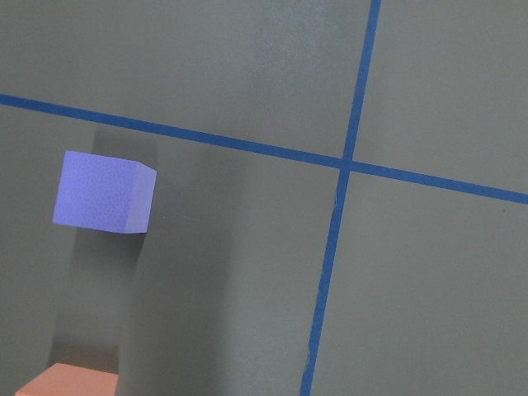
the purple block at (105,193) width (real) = 8 centimetres
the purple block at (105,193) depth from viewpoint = 31 centimetres
